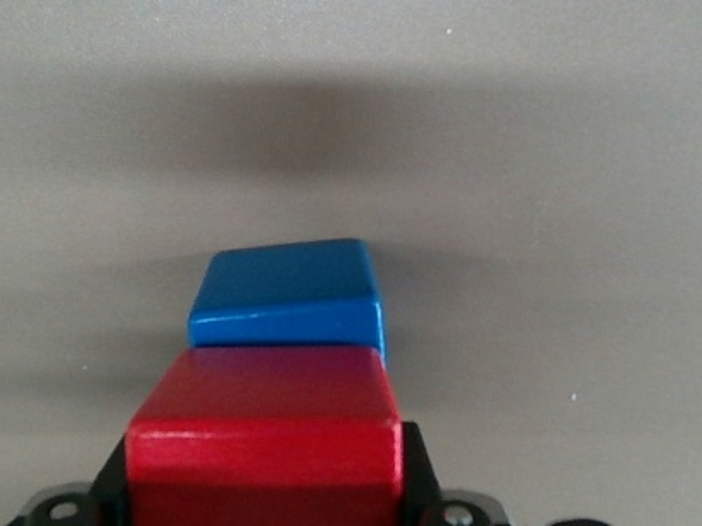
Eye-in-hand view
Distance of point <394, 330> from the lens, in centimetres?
Somewhere near 22.7 cm.
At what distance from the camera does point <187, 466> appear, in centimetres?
Point <187, 466> sits about 12.6 cm away.
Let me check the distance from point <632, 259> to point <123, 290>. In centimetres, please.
Around 16.7 cm, point to point.
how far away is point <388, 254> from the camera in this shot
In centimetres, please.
I'd estimate 21.7 cm.
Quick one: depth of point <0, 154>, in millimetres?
Around 197 mm.
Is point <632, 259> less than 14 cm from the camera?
no
